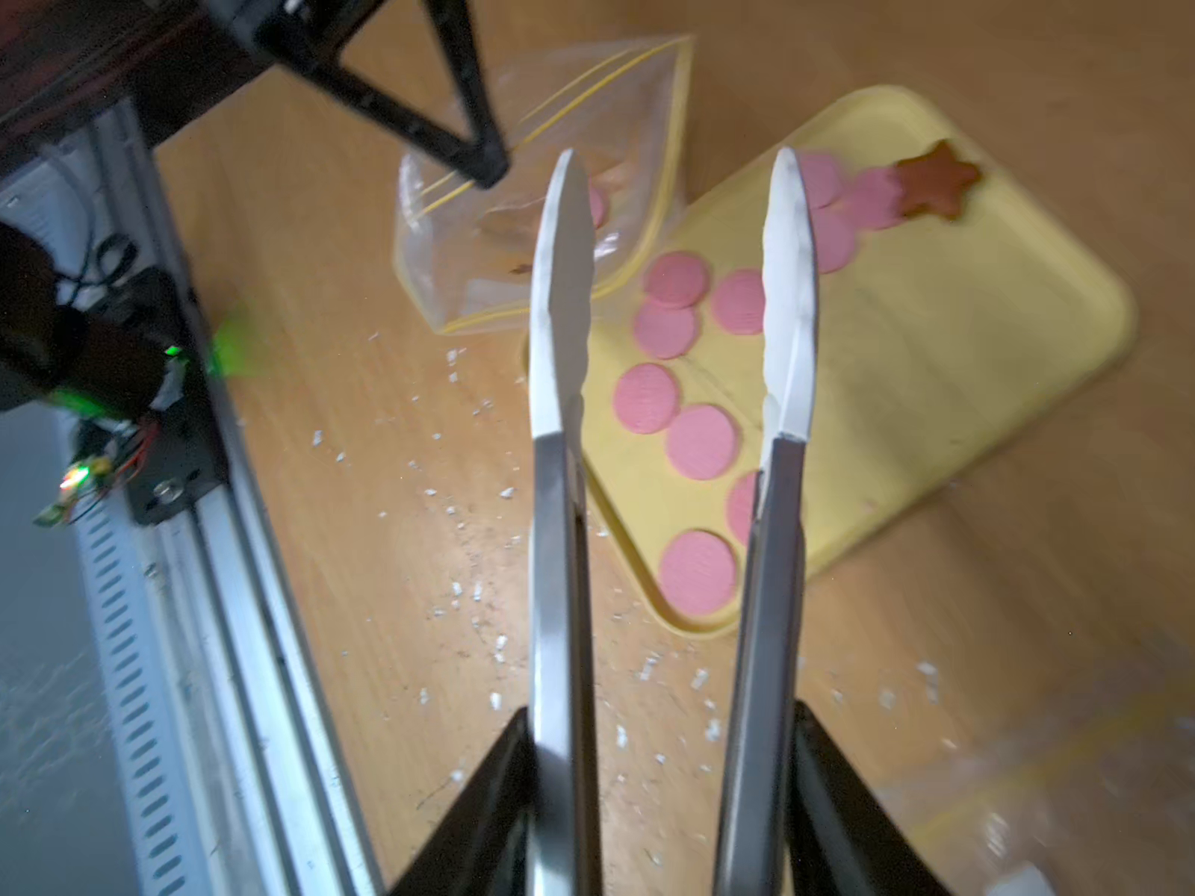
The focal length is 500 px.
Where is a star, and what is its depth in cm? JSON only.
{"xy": [935, 178], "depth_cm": 30.5}
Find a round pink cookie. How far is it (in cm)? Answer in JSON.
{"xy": [696, 564], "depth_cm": 28.2}
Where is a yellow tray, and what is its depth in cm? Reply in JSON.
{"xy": [975, 315], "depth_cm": 29.3}
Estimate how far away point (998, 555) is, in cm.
26.1
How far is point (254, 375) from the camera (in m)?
0.375
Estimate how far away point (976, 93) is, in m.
0.330
